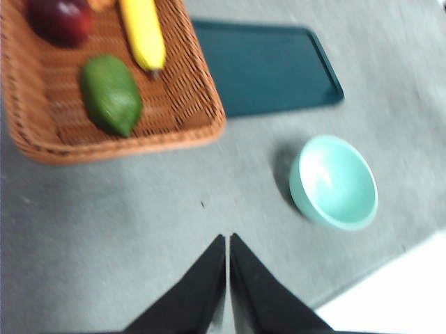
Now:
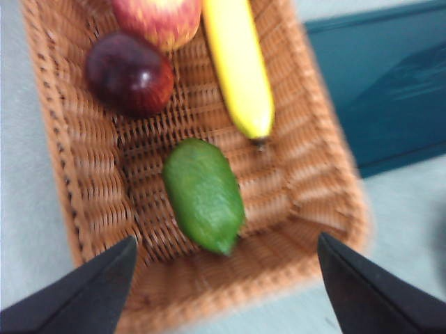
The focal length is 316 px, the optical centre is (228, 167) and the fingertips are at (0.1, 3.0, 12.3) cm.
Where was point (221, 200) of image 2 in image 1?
[125, 90]
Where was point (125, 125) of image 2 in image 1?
[48, 52]
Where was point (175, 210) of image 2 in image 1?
[89, 96]
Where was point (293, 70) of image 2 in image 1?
[180, 28]
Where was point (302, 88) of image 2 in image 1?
[185, 38]
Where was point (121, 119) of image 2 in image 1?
[46, 47]
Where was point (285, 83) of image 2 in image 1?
[174, 37]
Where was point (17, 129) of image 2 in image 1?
out of view
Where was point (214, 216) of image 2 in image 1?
[118, 99]
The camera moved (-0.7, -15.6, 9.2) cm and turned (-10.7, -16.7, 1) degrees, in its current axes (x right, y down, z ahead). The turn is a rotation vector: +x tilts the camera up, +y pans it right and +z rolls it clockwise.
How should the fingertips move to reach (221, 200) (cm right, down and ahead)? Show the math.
Same point in image 1: (125, 90)
Lens distortion: small
With the camera's turn undone = (125, 90) rotated by (10.7, 16.7, -1) degrees = (216, 30)
Disparity in y = 30 − 200 = -170 px
Pixels from centre = 30 − 167 = -137 px
Depth = (focal length × move down − pixels from centre × move ahead) ÷ disparity = (316 × (-15.6) − (-137) × 9.2) ÷ (-170) = (-4929.6 − (-1260.4)) ÷ (-170) = -3669.2 ÷ (-170) = 21.6 cm
Right of the camera = (x − centre x) × depth ÷ focal length = (221 − 228) × 21.6 ÷ 316 = -0.5 cm
Down from the camera = (y − centre y) × depth ÷ focal length = (200 − 167) × 21.6 ÷ 316 = 2.3 cm
Offset = (right, down, depth) − fingertips = (-0.5, 2.3, 21.6) − (0.1, 3.0, 12.3) = (-0.6, -0.7, 9.3) cm
Between the fingers? no
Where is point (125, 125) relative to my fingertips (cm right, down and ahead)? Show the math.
Same point in image 1: (48, 52)
Lens distortion: small
With the camera's turn undone = (48, 52) rotated by (10.7, 16.7, -1) degrees = (144, 0)
Disparity in y = 0 − 125 = -125 px
Pixels from centre = 0 − 167 = -167 px
Depth = (focal length × move down − pixels from centre × move ahead) ÷ disparity = (316 × (-15.6) − (-167) × 9.2) ÷ (-125) = (-4929.6 − (-1536.4)) ÷ (-125) = -3393.2 ÷ (-125) = 27.1 cm
Right of the camera = (x − centre x) × depth ÷ focal length = (125 − 228) × 27.1 ÷ 316 = -8.8 cm
Down from the camera = (y − centre y) × depth ÷ focal length = (125 − 167) × 27.1 ÷ 316 = -3.6 cm
Offset = (right, down, depth) − fingertips = (-8.8, -3.6, 27.1) − (0.1, 3.0, 12.3) = (-8.9, -6.6, 14.8) cm
Between the fingers? no
